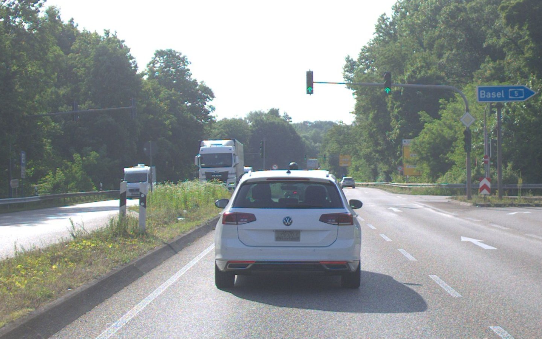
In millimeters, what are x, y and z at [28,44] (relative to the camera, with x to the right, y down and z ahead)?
(-14540, -7471, 78006)

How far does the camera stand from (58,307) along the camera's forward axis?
12681 millimetres

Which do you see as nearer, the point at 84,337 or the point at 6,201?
the point at 84,337

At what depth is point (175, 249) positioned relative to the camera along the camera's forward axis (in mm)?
22041

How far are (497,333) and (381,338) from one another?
112 centimetres

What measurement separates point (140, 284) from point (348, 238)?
3.45 meters

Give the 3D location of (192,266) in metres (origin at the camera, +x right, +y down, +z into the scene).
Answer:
(-1.20, 1.47, 19.75)

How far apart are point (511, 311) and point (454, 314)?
792mm

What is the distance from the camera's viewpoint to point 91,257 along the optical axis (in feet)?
58.3

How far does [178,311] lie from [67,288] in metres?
1.33

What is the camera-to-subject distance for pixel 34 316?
11.8 m

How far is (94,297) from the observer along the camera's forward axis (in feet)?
45.8

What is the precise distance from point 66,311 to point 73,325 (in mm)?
263

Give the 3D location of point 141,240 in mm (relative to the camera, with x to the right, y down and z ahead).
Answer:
(-2248, 1234, 22510)

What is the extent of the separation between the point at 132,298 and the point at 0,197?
5949 centimetres

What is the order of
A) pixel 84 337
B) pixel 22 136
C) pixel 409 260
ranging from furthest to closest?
1. pixel 22 136
2. pixel 409 260
3. pixel 84 337

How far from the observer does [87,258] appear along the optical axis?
18043mm

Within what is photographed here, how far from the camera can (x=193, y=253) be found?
22.8 metres

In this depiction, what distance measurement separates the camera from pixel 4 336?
10.5 metres

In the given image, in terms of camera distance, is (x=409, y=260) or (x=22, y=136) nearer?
(x=409, y=260)

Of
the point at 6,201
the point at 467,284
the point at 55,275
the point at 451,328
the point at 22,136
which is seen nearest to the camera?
the point at 451,328

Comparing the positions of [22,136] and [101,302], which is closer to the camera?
[101,302]

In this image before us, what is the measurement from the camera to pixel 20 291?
44.6 feet
